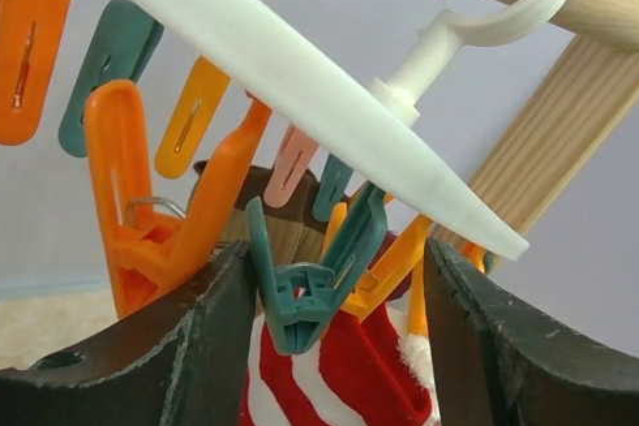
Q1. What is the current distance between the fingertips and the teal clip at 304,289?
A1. 13 millimetres.

